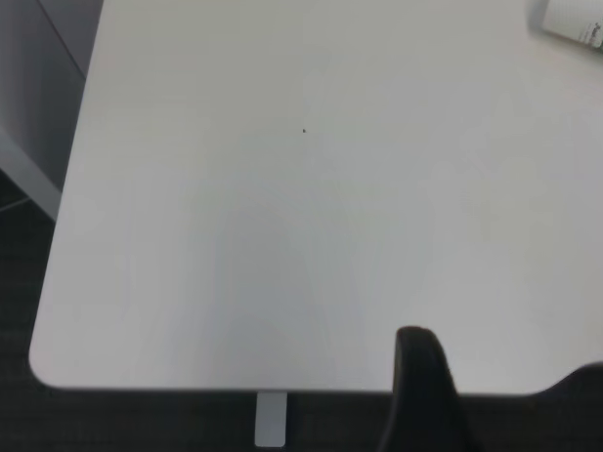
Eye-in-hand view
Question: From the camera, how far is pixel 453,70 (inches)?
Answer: About 22.7 inches

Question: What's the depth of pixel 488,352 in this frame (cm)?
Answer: About 46.4 centimeters

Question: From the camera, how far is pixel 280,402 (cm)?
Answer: About 136.5 centimeters

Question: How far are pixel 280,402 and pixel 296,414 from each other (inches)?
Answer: About 1.9 inches

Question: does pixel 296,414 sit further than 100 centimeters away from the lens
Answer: Yes

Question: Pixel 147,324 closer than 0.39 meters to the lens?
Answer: No

